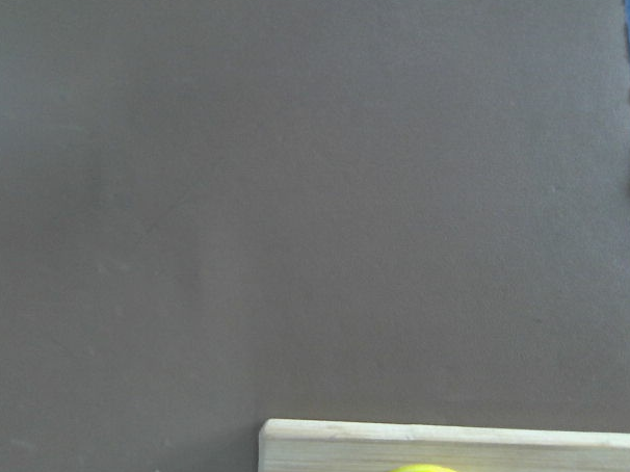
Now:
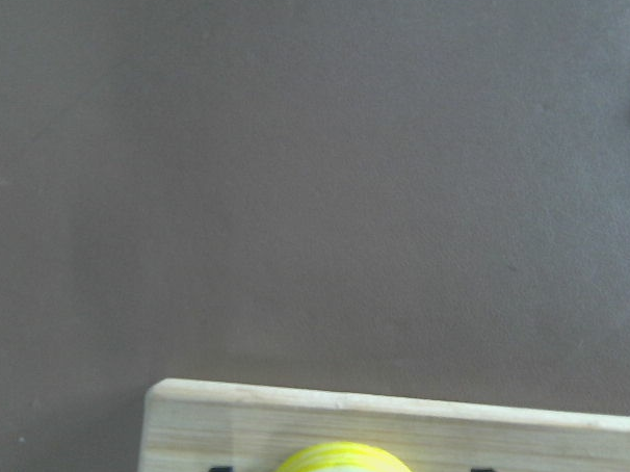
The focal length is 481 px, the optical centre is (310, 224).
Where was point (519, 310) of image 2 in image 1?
[544, 353]
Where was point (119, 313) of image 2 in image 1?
[226, 368]
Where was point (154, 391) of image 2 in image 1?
[265, 431]
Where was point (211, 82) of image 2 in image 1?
[286, 179]
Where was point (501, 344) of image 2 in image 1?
[531, 380]
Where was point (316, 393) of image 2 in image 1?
[389, 427]
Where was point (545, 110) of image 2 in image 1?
[557, 191]
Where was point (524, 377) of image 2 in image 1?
[550, 406]
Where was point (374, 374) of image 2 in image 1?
[432, 408]
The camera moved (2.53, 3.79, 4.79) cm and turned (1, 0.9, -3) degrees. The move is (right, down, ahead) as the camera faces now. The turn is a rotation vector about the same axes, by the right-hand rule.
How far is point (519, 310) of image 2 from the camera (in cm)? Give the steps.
In image 1: (544, 353)
Lens distortion: small
Corrected for the turn = (544, 353) rotated by (-1, -0.9, 3) degrees = (529, 373)
Parallax in y = 373 - 310 = 63 px
Pixels from centre = 373 - 224 = 149 px
Depth = (focal length * move down - pixels from centre * move ahead) / parallax = (481 * 3.79 - 149 * 4.79) / 63 = (1822.99 - 713.71) / 63 = 1109.28 / 63 = 17.6 cm
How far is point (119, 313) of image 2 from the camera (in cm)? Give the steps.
In image 1: (226, 368)
Lens distortion: small
Corrected for the turn = (226, 368) rotated by (-1, -0.9, 3) degrees = (210, 373)
Parallax in x = 210 - 119 = 91 px
Pixels from centre = 210 - 310 = -100 px
Depth = (focal length * move right - pixels from centre * move ahead) / parallax = (481 * 2.53 - (-100) * 4.79) / 91 = (1216.93 - (-479)) / 91 = 1695.93 / 91 = 18.6 cm
